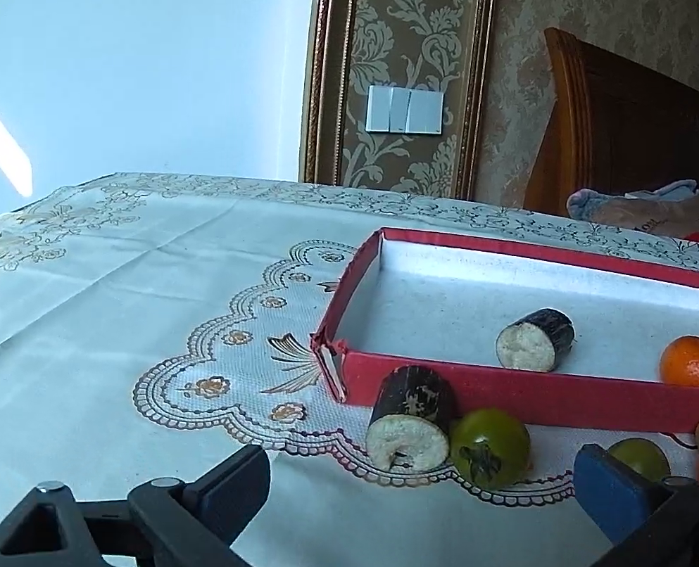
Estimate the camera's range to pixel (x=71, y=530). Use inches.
It's roughly 2.9 in from the lens.

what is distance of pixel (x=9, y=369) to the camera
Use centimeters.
Roughly 25.2 cm from the viewpoint.

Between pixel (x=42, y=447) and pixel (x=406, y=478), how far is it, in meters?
roughly 0.163 m

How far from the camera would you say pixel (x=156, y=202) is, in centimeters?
Roughly 57.8 cm from the viewpoint.

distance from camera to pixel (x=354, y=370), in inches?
That's 9.0 in.

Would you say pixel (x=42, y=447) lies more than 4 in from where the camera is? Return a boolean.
True

